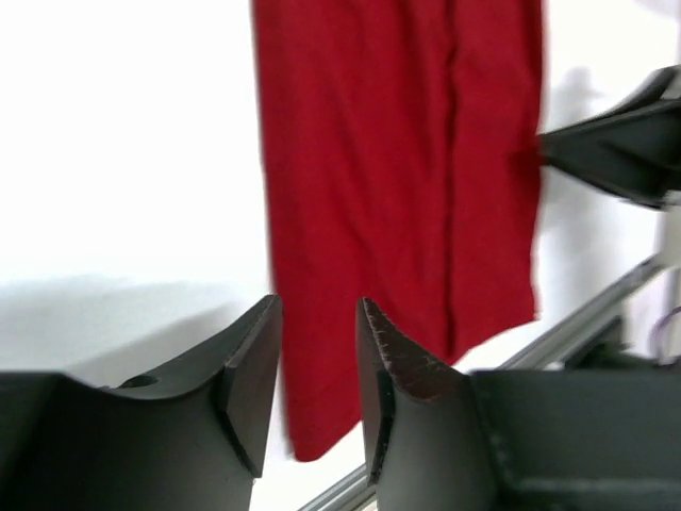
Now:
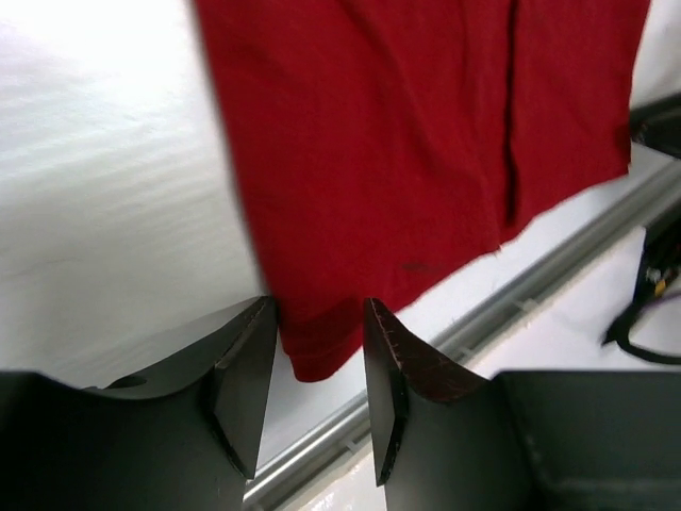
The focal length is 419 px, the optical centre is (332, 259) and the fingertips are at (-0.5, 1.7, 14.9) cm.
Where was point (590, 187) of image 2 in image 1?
[510, 328]
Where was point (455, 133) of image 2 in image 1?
[411, 295]
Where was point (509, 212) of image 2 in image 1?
[449, 346]
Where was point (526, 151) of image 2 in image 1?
[461, 304]
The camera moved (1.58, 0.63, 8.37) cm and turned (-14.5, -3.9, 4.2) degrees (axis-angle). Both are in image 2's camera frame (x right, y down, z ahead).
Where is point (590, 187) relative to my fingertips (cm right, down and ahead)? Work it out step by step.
Match in image 1: (510, 328)
Lens distortion: small
With the camera's turn undone = (510, 328) rotated by (14.5, 3.9, -4.2) degrees = (545, 207)
Parallax in x = 545 − 590 = -45 px
Pixels from centre = 545 − 332 = 213 px
Depth = (focal length × move right − pixels from centre × move ahead) / parallax = (419 × 1.58 − 213 × 8.37) / (-45) = (662.02 − 1782.81) / (-45) = -1120.79 / (-45) = 24.9 cm
Right of the camera ≈ 15.5 cm
Down from the camera ≈ -4.3 cm
From the fingertips = (right, down, depth) − fingertips = (15.5, -4.3, 24.9) − (-0.5, 1.7, 14.9) = (16.0, -6.0, 10.0) cm
Between the fingers? no
